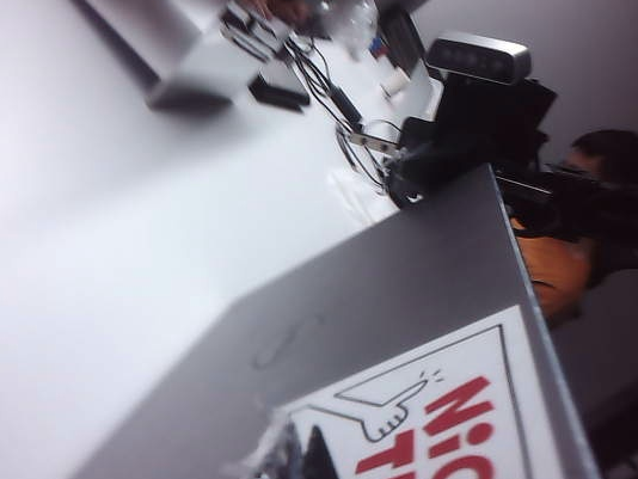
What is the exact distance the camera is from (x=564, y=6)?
2.549m

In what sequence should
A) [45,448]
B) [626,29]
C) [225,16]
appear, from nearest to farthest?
[45,448] < [225,16] < [626,29]

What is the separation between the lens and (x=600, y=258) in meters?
1.257

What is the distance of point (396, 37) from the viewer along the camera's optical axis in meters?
2.689

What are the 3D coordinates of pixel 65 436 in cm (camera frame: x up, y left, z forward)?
(-9.7, 12.5, 27.9)

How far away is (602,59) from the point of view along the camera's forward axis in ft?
8.361

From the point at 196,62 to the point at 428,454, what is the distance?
490 mm

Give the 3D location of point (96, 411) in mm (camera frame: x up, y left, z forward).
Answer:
(-92, 118, 300)

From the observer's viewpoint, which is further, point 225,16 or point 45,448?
point 225,16

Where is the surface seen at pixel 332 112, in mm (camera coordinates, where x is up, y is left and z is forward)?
(252, -27, 1073)

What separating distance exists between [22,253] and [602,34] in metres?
2.859

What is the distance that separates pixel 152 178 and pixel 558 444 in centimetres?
42.1

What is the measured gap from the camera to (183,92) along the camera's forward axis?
0.568m

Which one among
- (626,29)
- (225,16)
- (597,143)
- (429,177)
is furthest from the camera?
(626,29)

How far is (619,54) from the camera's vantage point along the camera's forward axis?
251.8 centimetres

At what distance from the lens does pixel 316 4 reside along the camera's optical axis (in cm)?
63.4

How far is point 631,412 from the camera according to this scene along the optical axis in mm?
514

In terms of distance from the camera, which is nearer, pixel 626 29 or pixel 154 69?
pixel 154 69

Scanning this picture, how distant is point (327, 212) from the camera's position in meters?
0.751

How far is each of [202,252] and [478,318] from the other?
0.342 m

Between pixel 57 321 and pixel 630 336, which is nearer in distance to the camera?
pixel 57 321

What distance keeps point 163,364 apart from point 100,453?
0.082 meters

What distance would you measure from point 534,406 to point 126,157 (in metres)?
0.412
